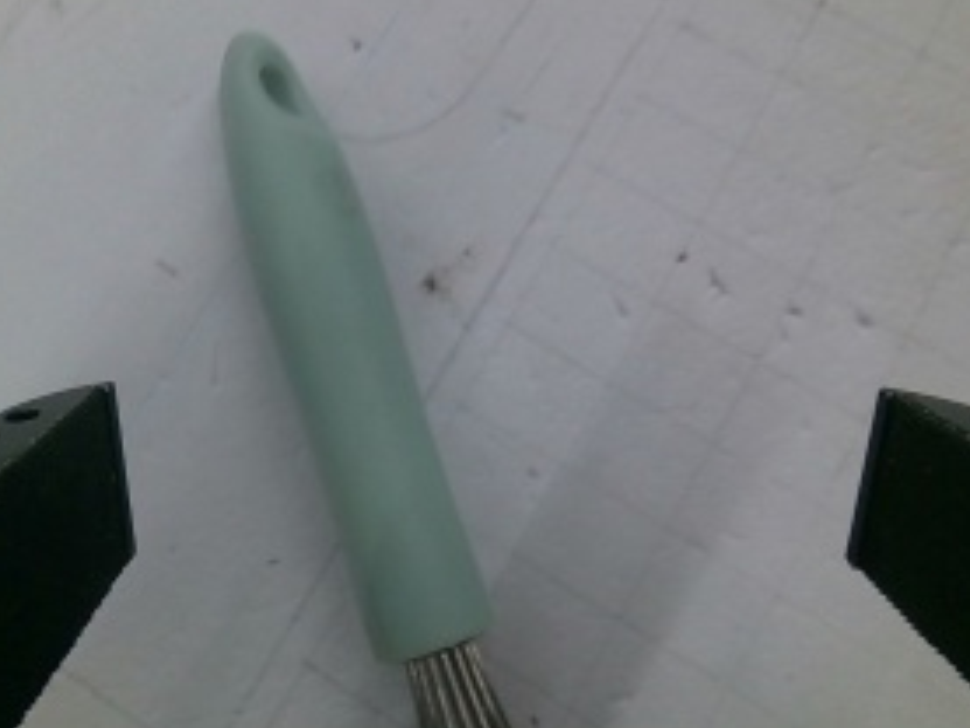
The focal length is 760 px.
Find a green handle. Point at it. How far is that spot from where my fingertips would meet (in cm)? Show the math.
Where the fingertips would meet: pixel (478, 425), depth ≈ 11.4 cm
Green handle: pixel (313, 250), depth ≈ 14.0 cm
Ahead = object depth − fingertip depth = 14.0 − 11.4 = 2.6 cm
Right of the fingertips ≈ -2.8 cm
Down from the fingertips ≈ -3.0 cm
Straight-line distance = √(ahead² + right² + down²) = √(2.6² + (-2.8)² + (-3.0)²) = 4.9 cm
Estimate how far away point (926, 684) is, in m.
0.14
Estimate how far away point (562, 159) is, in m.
0.16
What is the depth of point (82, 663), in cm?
14.7
